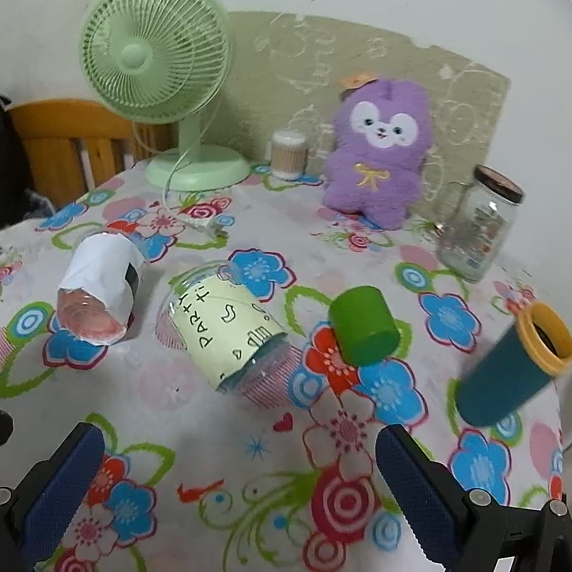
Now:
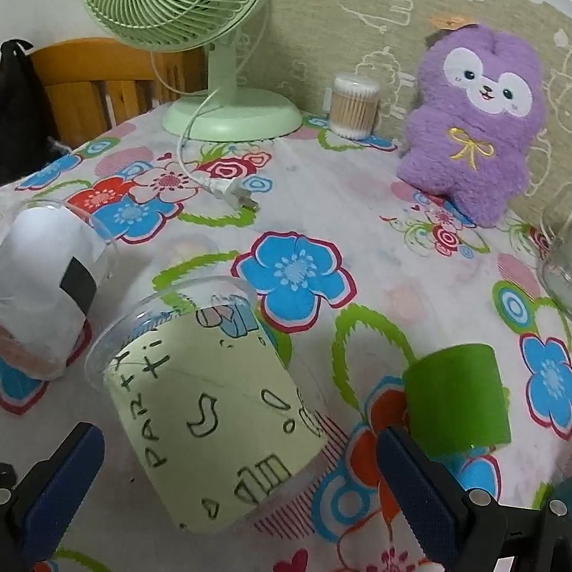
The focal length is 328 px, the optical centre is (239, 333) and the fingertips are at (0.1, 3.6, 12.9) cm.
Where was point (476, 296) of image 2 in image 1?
[382, 273]
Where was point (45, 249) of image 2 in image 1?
[115, 256]
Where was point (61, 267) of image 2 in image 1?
[124, 268]
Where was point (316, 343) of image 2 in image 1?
[275, 307]
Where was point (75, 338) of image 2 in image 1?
[129, 315]
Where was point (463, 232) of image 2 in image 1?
[372, 235]
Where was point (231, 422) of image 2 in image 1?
[241, 314]
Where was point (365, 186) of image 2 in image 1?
[298, 213]
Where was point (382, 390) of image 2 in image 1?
[319, 328]
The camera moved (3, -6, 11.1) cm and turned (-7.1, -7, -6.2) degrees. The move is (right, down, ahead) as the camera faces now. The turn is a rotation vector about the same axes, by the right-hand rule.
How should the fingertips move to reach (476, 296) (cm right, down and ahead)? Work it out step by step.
Same point in image 1: (382, 273)
Lens distortion: noticeable, but triangulation still works here
Without the rotation = (382, 273) rotated by (7.1, 7, 6.2) degrees = (447, 244)
Shift in y = 244 - 296 = -52 px
Pixels from centre = 244 - 333 = -89 px
Depth = (focal length * move down - pixels from centre * move ahead) / shift = (328 * (-6) - (-89) * 11.1) / (-52) = (-1968 - (-987.9)) / (-52) = -980.1 / (-52) = 18.8 cm
Right of the camera ≈ 16.9 cm
Down from the camera ≈ -2.7 cm
From the fingertips = (right, down, depth) - fingertips = (16.9, -2.7, 18.8) - (0.1, 3.6, 12.9) = (16.8, -6.3, 5.9) cm
Would the fingertips close on that exact spot? no
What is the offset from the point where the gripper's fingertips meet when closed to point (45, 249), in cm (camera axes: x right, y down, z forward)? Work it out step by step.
Same point in image 1: (115, 256)
Lens distortion: too large to triangulate
Depth by eye ≈ 13.1 cm
Right of the camera ≈ -9.1 cm
Down from the camera ≈ -4.0 cm
From the fingertips = (right, down, depth) - fingertips = (-9.1, -4.0, 13.1) - (0.1, 3.6, 12.9) = (-9.2, -7.6, 0.2) cm
Would the fingertips close on that exact spot? no
